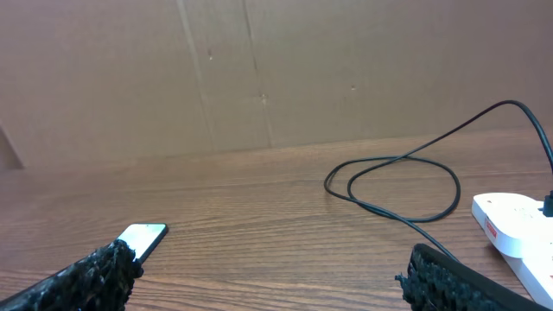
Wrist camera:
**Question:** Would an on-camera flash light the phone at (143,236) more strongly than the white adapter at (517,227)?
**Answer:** No.

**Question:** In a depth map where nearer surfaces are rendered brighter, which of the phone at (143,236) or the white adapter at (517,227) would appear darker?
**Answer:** The phone.

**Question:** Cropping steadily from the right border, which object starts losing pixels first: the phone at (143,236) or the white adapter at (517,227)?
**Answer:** The white adapter.

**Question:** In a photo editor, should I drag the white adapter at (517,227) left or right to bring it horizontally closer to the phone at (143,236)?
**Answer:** Left.

